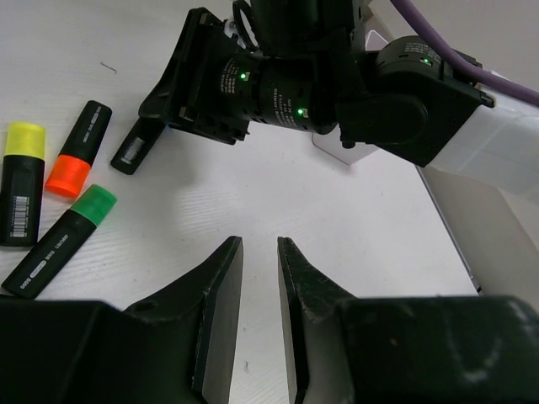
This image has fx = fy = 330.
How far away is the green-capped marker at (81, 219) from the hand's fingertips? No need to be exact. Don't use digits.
Twenty centimetres
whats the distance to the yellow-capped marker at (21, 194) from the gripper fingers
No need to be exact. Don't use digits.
Twenty-two centimetres
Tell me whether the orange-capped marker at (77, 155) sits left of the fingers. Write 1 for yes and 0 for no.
1
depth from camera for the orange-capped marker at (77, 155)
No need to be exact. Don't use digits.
Twenty-nine centimetres
